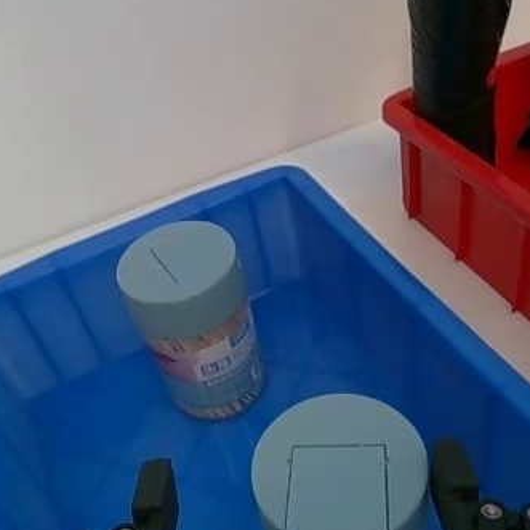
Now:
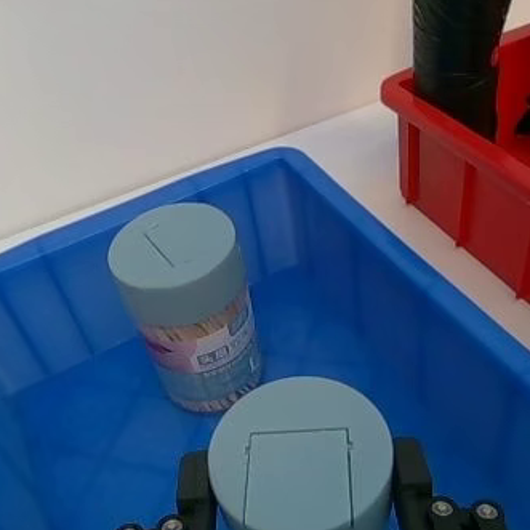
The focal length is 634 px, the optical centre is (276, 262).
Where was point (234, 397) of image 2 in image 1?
[238, 405]
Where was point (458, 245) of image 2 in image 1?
[458, 259]
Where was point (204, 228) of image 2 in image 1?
[205, 245]
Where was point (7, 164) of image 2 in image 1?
[25, 179]
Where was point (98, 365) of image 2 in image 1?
[109, 373]
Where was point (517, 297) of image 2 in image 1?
[513, 309]
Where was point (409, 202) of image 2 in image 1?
[411, 216]
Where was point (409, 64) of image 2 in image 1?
[409, 84]
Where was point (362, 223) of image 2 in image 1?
[358, 240]
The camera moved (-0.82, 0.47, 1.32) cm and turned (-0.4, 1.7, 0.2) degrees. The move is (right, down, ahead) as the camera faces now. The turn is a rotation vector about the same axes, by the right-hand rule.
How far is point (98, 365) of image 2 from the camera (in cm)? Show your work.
Same point in image 1: (109, 373)
Lens distortion: small
Without the rotation = (109, 373) rotated by (0.4, -1.7, -0.2) degrees = (89, 370)
Parallax in x = 89 − 98 = -9 px, too small to triangulate
Depth by eye ≈ 30.4 cm
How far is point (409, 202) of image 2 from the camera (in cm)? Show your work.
Same point in image 1: (411, 216)
Lens distortion: small
Without the rotation = (411, 216) rotated by (0.4, -1.7, -0.2) degrees = (391, 211)
Parallax in x = 391 − 409 = -18 px
Pixels from centre = 391 − 276 = 115 px
Depth = (focal length × move right − pixels from centre × move ahead) / parallax = (634 × (-0.82) − 115 × 1.32) / (-18) = (-519.88 − 151.8) / (-18) = -671.68 / (-18) = 37.3 cm
